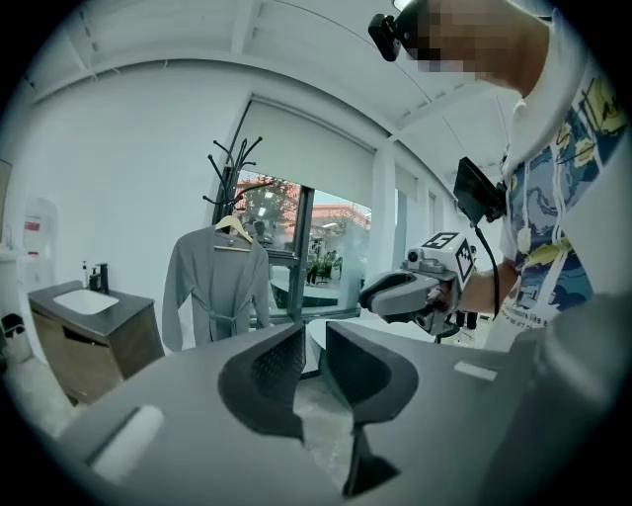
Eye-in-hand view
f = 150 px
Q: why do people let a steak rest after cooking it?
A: resting lets the juices settle back into the meat so fewer run out when you slice it.
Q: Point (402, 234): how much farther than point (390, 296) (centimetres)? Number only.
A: 193
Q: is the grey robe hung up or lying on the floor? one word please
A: hung
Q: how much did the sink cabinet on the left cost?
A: i can't tell what the sink cabinet cost from a photo.
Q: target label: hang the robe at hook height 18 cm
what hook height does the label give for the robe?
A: the label gives a hook height of 18 cm.
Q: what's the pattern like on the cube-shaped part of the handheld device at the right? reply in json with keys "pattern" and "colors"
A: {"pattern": "blocky square marker", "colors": ["black", "white"]}
